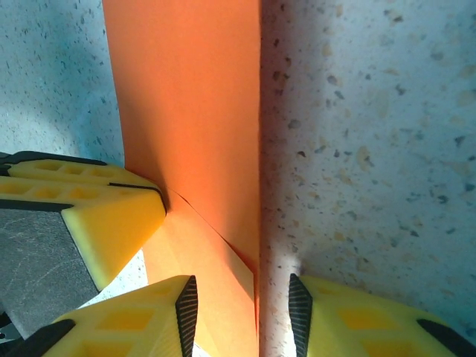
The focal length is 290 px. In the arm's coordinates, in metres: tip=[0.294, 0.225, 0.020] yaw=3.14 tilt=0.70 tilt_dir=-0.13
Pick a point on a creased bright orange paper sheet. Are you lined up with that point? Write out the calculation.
Creased bright orange paper sheet: pixel (186, 56)
Going straight down, the gripper lands at: (267, 268)
Offset right in the picture ≈ -0.031 m
Offset up in the picture ≈ 0.070 m
Picture right, in the arm's axes = (cos(yaw), sin(yaw)) = (cos(3.14), sin(3.14)) = (-1.000, 0.002)
Picture up, in the arm's axes = (-sin(yaw), cos(yaw)) = (-0.002, -1.000)
Move = offset right * picture right + offset up * picture up = -0.031 * (-1.000, 0.002) + 0.070 * (-0.002, -1.000) = (0.031, -0.070) m
Goal = tip + move = (0.294, 0.225) + (0.031, -0.070) = (0.325, 0.155) m
Distance to move = sqrt(0.031^2 + (-0.070)^2) = 0.077 m
Lined up (within 0.02 m)? 0.077 >= 0.02, so no
